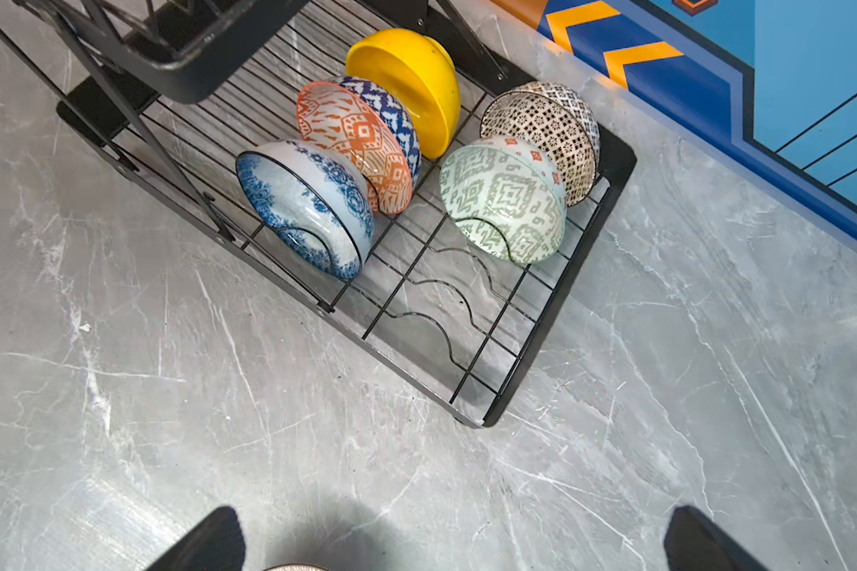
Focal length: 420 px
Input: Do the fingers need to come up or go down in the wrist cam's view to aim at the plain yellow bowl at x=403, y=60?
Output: up
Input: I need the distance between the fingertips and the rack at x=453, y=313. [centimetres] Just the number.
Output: 30
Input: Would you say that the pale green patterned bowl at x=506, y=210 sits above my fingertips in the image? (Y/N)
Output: Y
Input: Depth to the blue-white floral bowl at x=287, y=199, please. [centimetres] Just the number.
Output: 37
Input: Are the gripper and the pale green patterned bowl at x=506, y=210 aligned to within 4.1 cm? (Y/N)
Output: N
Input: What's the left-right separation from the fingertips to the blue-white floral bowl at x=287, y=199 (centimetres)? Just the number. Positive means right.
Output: -15
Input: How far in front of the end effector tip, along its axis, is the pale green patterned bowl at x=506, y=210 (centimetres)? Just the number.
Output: 34
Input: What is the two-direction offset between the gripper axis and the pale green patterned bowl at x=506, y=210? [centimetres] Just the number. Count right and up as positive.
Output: 5, -3
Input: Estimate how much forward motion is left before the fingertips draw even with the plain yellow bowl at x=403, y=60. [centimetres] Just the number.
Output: 31
